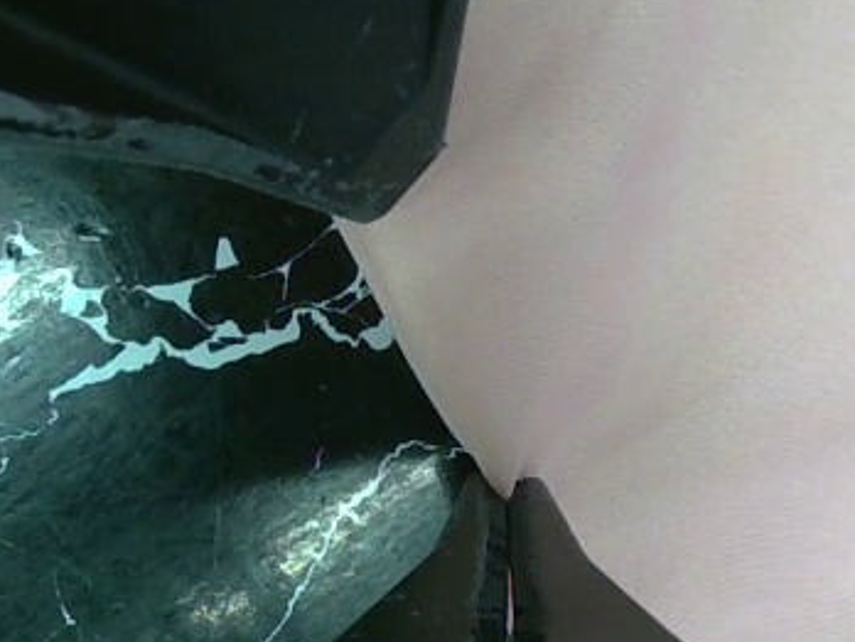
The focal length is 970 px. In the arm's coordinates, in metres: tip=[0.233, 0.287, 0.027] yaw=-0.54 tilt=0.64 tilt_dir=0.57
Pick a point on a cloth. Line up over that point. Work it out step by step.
Cloth: pixel (843, 237)
Where the gripper would land: (475, 454)
Offset right in the picture ≈ 0.066 m
Offset up in the picture ≈ 0.035 m
Picture right, in the arm's axes = (cos(yaw), sin(yaw)) = (cos(-0.54), sin(-0.54)) = (0.858, -0.514)
Picture up, in the arm's axes = (-sin(yaw), cos(yaw)) = (0.514, 0.858)
Move = offset right · picture right + offset up · picture up = 0.066 · (0.858, -0.514) + 0.035 · (0.514, 0.858) = (0.075, -0.004) m
Target = tip + move = (0.233, 0.287) + (0.075, -0.004) = (0.308, 0.283) m
Distance to move = √(0.075² + (-0.004)²) = 0.075 m
Lined up to begin with (within 0.02 m)? 0.075 ≥ 0.02, so no
